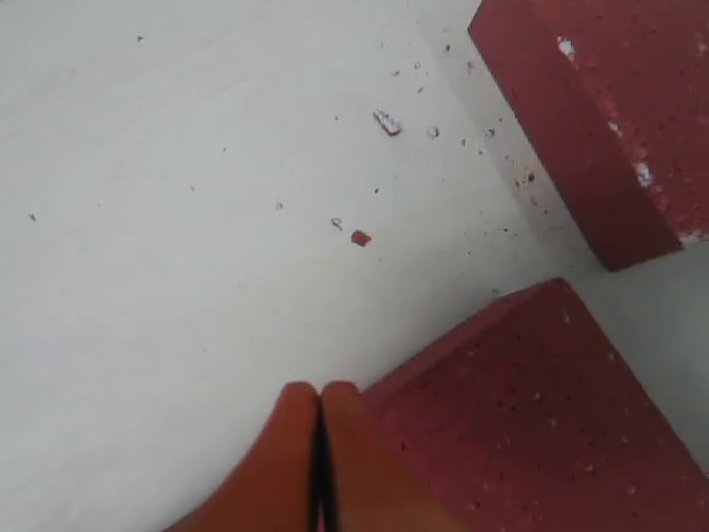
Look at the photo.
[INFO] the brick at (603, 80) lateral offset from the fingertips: 97 millimetres right
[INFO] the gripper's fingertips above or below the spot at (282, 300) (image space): below
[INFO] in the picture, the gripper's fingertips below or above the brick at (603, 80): below
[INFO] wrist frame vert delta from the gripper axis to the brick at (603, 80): 59 millimetres up
